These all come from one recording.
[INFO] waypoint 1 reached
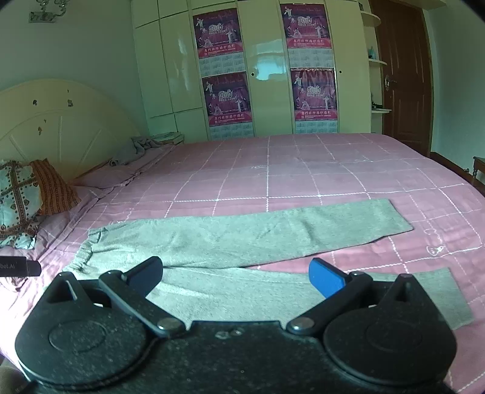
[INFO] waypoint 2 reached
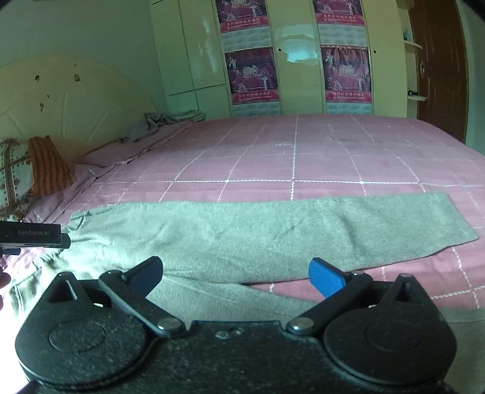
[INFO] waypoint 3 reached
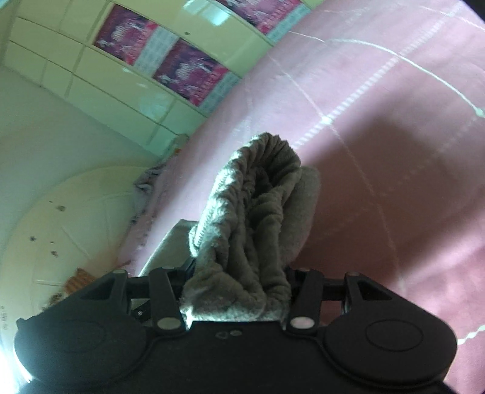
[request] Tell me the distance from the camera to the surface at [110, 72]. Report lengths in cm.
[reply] Approximately 131.4 cm.
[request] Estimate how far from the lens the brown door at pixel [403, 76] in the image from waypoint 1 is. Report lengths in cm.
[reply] Roughly 169.3 cm from the viewpoint.
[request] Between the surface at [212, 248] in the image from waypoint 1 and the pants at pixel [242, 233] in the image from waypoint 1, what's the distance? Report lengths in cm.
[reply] Straight line: 8.5 cm.
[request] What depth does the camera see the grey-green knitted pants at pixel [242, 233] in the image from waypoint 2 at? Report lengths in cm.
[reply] Roughly 34.6 cm from the viewpoint.
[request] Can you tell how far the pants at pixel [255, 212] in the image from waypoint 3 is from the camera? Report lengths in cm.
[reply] 12.0 cm or so.
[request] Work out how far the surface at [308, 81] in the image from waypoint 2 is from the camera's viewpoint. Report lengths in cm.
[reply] 147.1 cm, roughly.
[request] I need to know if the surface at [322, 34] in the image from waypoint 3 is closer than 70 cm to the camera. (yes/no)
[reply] Yes
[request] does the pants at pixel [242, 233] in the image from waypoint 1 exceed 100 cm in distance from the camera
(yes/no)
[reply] No
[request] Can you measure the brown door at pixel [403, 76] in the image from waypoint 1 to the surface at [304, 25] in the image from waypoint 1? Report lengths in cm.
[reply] Best guess: 135.8 cm.
